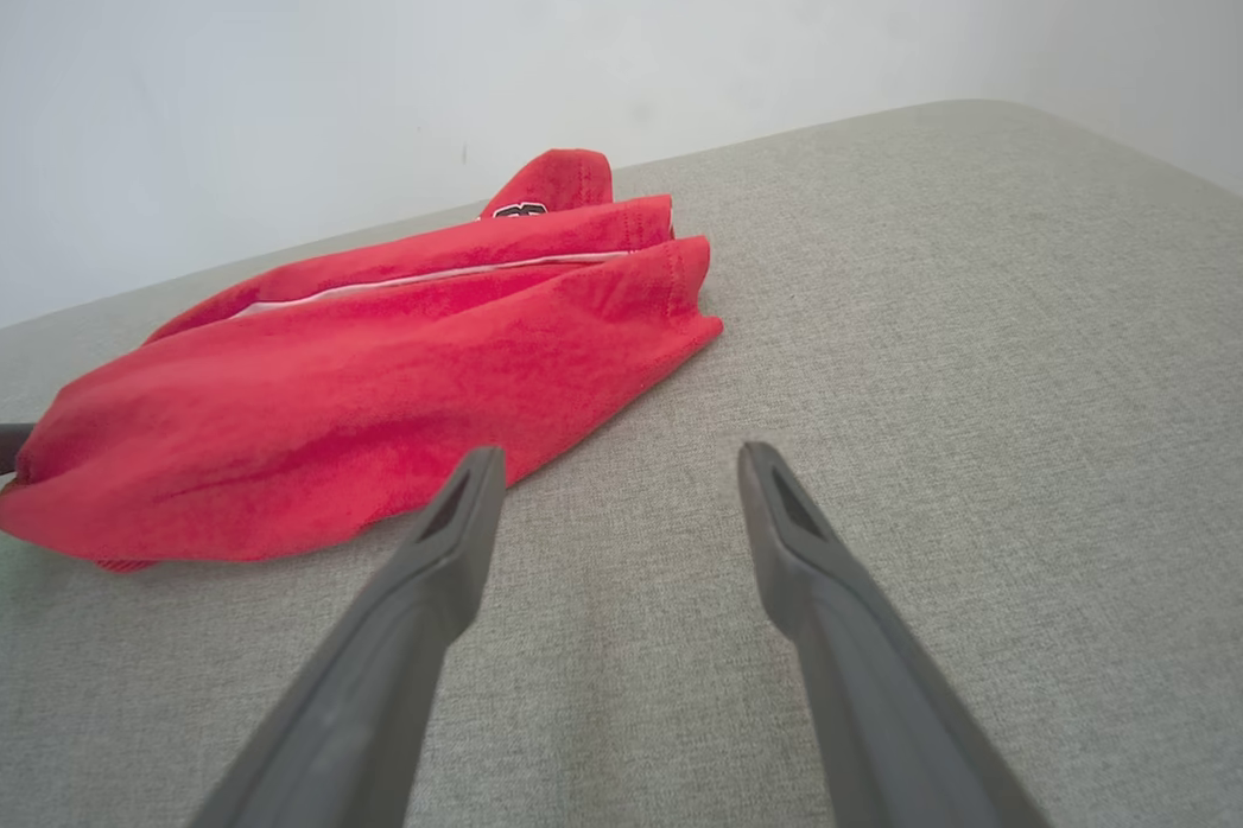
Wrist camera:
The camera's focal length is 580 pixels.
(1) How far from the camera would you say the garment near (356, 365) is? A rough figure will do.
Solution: About 20 cm.
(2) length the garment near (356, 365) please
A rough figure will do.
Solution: About 27 cm.
